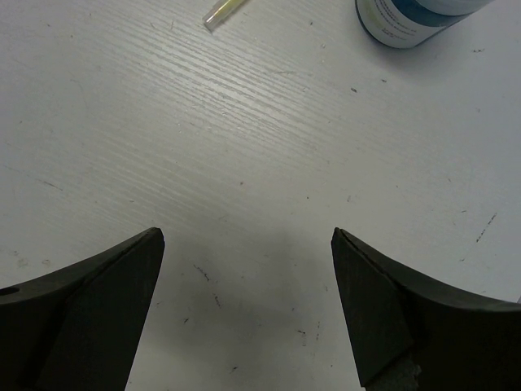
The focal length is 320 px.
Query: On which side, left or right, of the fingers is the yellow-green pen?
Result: left
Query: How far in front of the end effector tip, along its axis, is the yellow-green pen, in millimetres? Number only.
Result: 136
